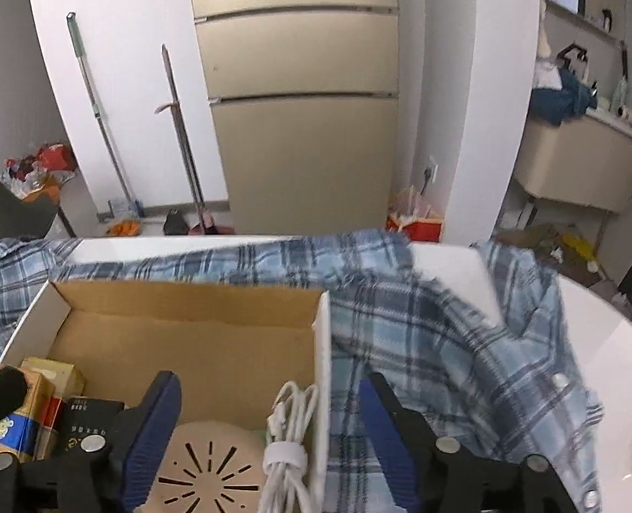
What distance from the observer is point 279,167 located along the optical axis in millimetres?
985

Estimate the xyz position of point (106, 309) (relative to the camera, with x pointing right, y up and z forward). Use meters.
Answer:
(-0.177, -0.042, 0.244)

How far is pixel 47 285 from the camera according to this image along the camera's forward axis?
21.9 cm

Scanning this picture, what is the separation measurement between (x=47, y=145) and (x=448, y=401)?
11.512 ft

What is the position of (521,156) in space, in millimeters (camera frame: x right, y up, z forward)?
(800, 398, 1080)

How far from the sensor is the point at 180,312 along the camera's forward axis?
0.242 m

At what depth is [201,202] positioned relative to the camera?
127.0 cm

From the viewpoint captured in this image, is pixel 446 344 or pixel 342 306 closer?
pixel 446 344

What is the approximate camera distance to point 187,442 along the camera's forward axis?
0.507 ft

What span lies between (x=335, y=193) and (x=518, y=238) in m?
1.135

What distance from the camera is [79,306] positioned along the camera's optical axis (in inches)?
9.56

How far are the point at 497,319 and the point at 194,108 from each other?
1.428 m

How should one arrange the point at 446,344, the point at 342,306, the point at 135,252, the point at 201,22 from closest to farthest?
1. the point at 446,344
2. the point at 342,306
3. the point at 135,252
4. the point at 201,22

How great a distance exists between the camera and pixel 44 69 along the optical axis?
6.580ft

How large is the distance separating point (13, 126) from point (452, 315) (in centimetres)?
333.9

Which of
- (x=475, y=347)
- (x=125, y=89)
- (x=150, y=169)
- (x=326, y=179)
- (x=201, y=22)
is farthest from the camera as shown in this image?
(x=150, y=169)

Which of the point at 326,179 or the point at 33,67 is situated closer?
the point at 326,179

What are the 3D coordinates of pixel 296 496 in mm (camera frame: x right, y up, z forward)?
(-6, -116, 134)

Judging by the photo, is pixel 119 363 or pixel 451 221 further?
pixel 451 221

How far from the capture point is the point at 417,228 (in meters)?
1.210

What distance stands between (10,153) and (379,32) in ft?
9.865

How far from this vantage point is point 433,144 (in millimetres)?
1255

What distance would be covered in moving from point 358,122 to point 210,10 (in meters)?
0.504
